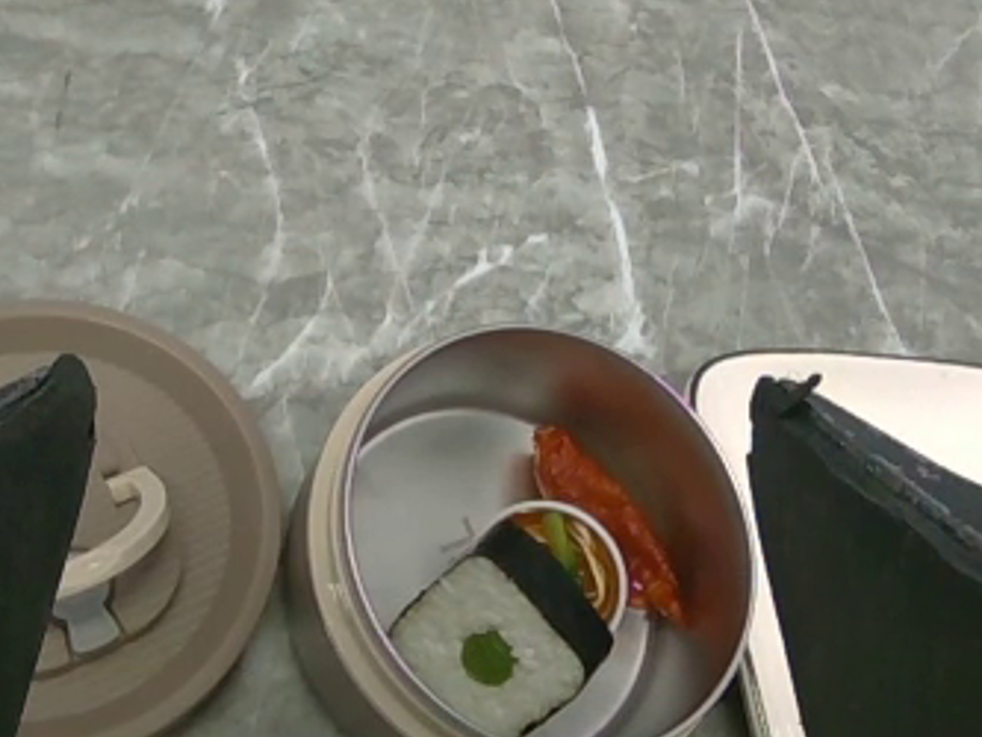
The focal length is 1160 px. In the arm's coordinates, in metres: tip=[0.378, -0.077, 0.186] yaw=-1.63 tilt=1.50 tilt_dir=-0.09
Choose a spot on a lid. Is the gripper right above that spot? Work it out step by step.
Lid: pixel (166, 579)
Going straight down, the gripper lands at: (199, 687)
Error right in the image ≈ -0.010 m
Error up in the image ≈ 0.024 m
Image right, in the arm's axes = (cos(yaw), sin(yaw)) = (cos(-1.63), sin(-1.63)) = (-0.059, -0.998)
Image up, in the arm's axes = (-sin(yaw), cos(yaw)) = (0.998, -0.059)
Move = error right × image right + error up × image up = -0.010 × (-0.059, -0.998) + 0.024 × (0.998, -0.059) = (0.025, 0.009) m
Goal = tip + move = (0.378, -0.077) + (0.025, 0.009) = (0.403, -0.068) m
Length of the move = √(0.025² + 0.009²) = 0.027 m
Lined up (within 0.02 m)? 0.027 ≥ 0.02, so no
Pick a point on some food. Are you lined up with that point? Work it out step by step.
Food: pixel (502, 638)
Going straight down, the gripper lands at: (199, 687)
Error right in the image ≈ 0.065 m
Error up in the image ≈ 0.013 m
Image right, in the arm's axes = (cos(yaw), sin(yaw)) = (cos(-1.63), sin(-1.63)) = (-0.059, -0.998)
Image up, in the arm's axes = (-sin(yaw), cos(yaw)) = (0.998, -0.059)
Move = error right × image right + error up × image up = 0.065 × (-0.059, -0.998) + 0.013 × (0.998, -0.059) = (0.009, -0.066) m
Goal = tip + move = (0.378, -0.077) + (0.009, -0.066) = (0.387, -0.143) m
Length of the move = √(0.009² + (-0.066)²) = 0.067 m
Lined up (within 0.02 m)? 0.067 ≥ 0.02, so no
